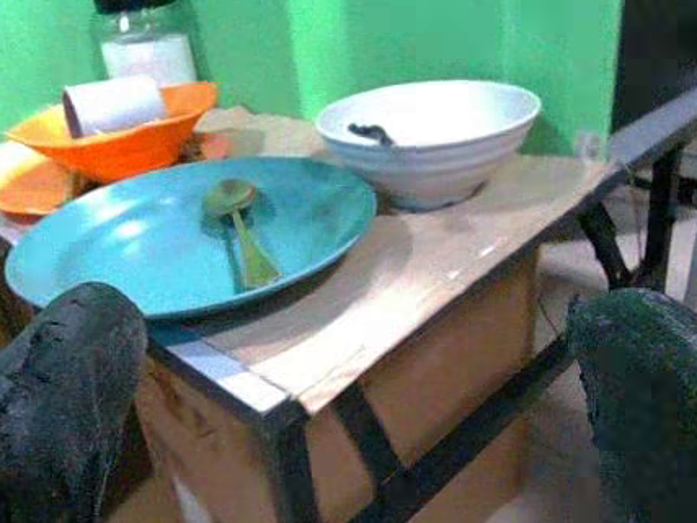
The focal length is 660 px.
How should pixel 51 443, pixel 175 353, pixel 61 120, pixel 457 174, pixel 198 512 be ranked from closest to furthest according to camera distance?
pixel 51 443 < pixel 175 353 < pixel 457 174 < pixel 61 120 < pixel 198 512

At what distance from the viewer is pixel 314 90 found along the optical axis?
66.2cm

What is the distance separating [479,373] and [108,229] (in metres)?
0.53

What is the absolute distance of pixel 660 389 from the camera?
78mm

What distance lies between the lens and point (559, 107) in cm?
49.1

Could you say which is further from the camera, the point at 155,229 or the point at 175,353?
the point at 155,229

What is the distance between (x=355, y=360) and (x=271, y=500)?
6.15 inches

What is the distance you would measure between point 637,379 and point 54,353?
7.0cm

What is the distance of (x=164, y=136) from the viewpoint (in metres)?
0.53

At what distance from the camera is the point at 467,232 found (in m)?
0.42

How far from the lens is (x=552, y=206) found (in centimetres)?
44.4

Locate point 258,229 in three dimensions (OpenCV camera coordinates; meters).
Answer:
(-0.061, -0.021, 0.438)

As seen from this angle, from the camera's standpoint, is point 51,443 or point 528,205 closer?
point 51,443

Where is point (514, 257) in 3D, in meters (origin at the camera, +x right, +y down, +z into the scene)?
(0.100, -0.003, 0.408)

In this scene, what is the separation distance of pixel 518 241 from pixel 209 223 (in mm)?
205

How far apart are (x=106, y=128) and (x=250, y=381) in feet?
1.04

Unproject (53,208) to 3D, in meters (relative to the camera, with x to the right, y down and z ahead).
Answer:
(-0.240, -0.043, 0.521)

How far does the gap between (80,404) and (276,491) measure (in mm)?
356

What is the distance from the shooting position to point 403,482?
0.51 meters

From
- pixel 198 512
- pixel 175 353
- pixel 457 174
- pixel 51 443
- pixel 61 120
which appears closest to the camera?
pixel 51 443

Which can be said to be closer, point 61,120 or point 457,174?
point 457,174

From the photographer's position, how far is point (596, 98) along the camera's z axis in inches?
18.47

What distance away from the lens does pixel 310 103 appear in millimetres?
673
